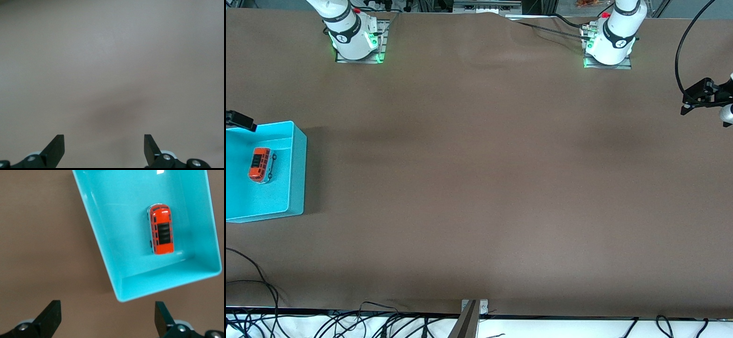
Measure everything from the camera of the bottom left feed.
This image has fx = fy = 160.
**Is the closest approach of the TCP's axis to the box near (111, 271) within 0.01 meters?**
no

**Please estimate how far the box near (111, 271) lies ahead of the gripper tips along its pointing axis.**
For the fingertips to be even with the box near (111, 271), the arm must advance 20.2 centimeters.

